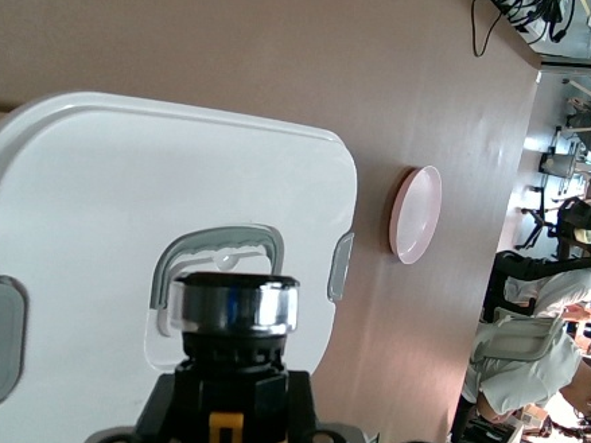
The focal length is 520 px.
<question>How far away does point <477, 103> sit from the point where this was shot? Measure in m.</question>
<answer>1.128</answer>
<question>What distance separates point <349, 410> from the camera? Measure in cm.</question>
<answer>91.3</answer>
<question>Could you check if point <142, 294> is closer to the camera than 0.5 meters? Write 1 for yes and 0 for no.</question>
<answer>1</answer>
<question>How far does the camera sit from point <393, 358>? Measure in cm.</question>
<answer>103.0</answer>
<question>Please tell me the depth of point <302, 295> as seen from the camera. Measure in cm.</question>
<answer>45.0</answer>
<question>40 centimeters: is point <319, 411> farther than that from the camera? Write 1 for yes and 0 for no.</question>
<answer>1</answer>
